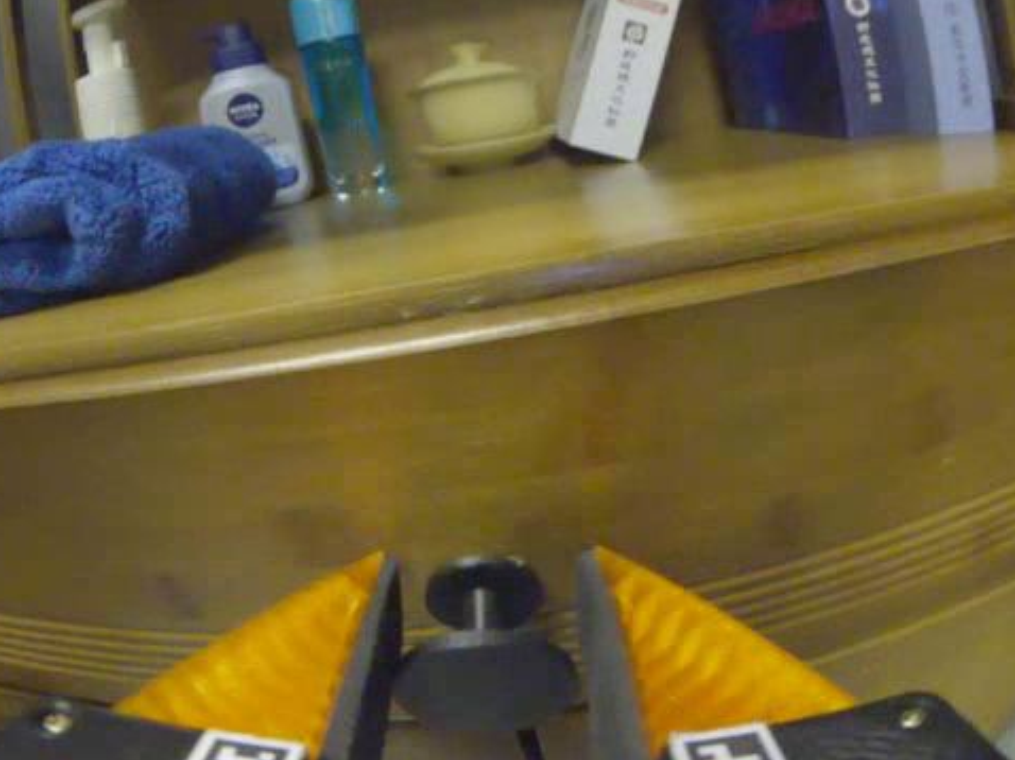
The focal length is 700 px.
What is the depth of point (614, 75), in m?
0.301
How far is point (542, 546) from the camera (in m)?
0.146
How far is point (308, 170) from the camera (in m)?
0.425
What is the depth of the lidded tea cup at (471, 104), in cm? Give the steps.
Real span ≈ 6.6 cm
Edges: (419, 113), (536, 95)
Span in the image = √((536 − 419)² + (113 − 95)²) = 118 px
Depth = focal length × real span ÷ span in the image = 700 × 6.6 ÷ 118 = 39.2 cm
